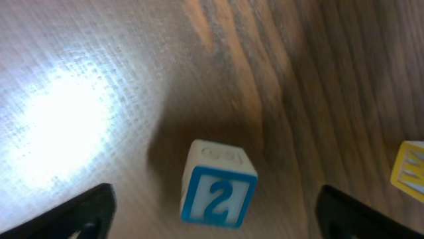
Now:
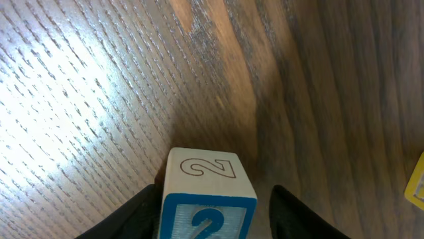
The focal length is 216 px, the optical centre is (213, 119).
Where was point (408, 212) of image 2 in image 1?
[395, 197]
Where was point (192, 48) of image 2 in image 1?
[213, 66]
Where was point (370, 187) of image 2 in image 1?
[360, 174]
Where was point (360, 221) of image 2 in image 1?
hidden
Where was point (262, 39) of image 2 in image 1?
[264, 57]
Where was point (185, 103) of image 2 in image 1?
[208, 106]
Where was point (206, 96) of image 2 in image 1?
[224, 100]
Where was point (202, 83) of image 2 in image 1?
[221, 91]
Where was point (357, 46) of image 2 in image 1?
[337, 60]
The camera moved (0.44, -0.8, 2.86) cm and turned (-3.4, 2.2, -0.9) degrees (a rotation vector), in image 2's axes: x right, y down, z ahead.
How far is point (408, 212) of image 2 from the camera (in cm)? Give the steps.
In image 1: (395, 197)
Lens distortion: small
Corrected for the turn = (395, 197) rotated by (3.4, -2.2, 0.9) degrees = (377, 183)
Disparity in x = 377 - 408 = -31 px
Pixels from centre = 377 - 213 = 164 px
Depth = (focal length * move right - pixels from centre * move ahead) / disparity = (216 * 0.44 - 164 * 2.86) / (-31) = (95.04 - 469.04) / (-31) = -374 / (-31) = 12.1 cm
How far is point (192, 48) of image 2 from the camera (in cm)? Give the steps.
In image 1: (213, 66)
Lens distortion: small
Corrected for the turn = (213, 66) rotated by (3.4, -2.2, 0.9) degrees = (206, 52)
Disparity in x = 206 - 192 = 14 px
Pixels from centre = 206 - 213 = -7 px
Depth = (focal length * move right - pixels from centre * move ahead) / disparity = (216 * 0.44 - (-7) * 2.86) / 14 = (95.04 - (-20.02)) / 14 = 115.06 / 14 = 8.2 cm
